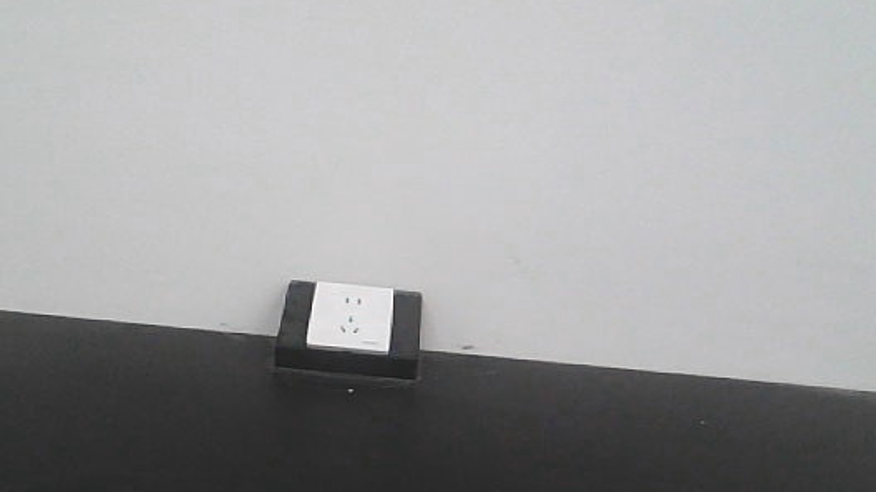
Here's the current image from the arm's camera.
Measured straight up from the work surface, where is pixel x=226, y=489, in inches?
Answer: 0.0
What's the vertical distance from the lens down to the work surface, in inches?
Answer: 13.0
